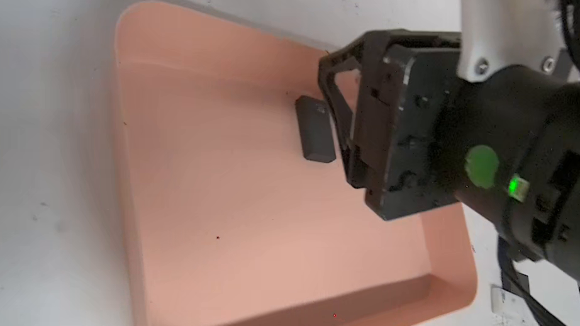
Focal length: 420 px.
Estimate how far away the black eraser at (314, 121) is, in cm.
30.1
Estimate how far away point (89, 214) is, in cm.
21.0
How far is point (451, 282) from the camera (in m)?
0.371
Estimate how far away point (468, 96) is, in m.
0.164
